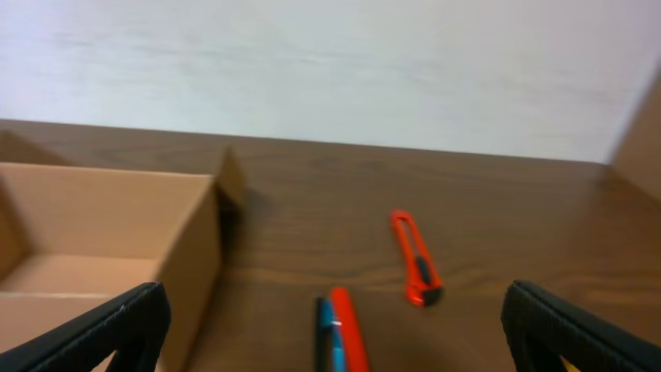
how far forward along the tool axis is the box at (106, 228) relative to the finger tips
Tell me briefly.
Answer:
19.5 cm from the fingertips.
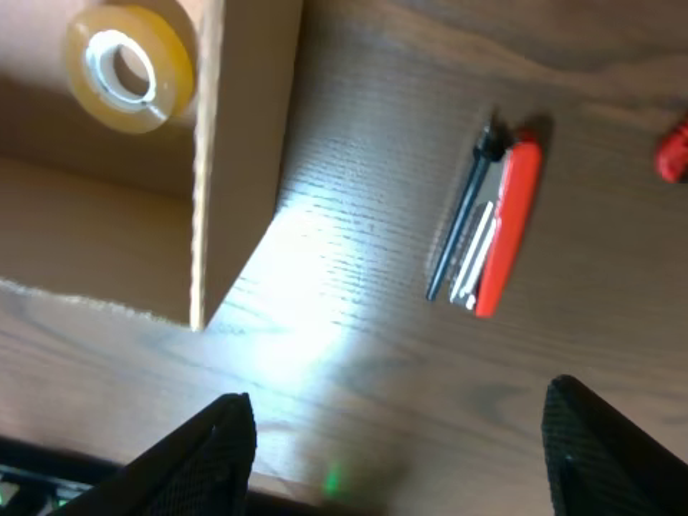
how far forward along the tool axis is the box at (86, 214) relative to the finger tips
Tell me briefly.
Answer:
14.6 cm from the fingertips.
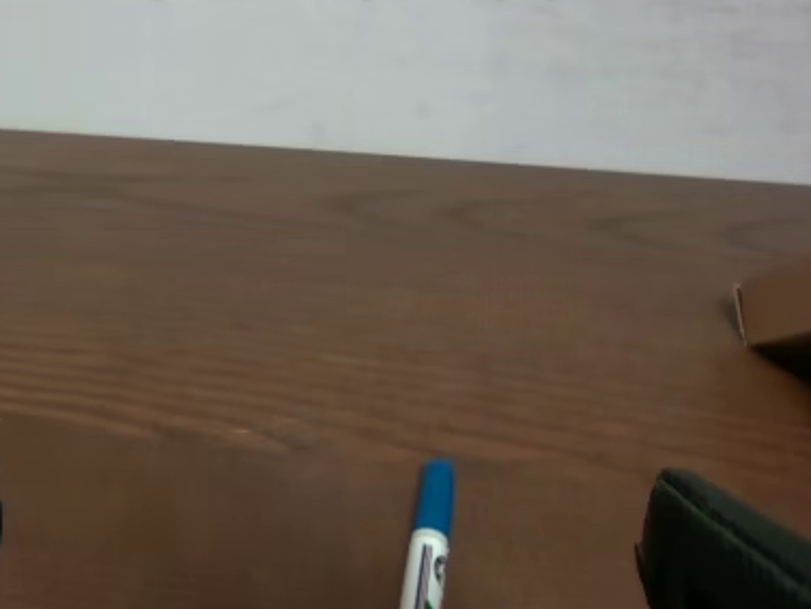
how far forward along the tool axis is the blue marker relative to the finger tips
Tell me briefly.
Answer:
12.1 cm from the fingertips.
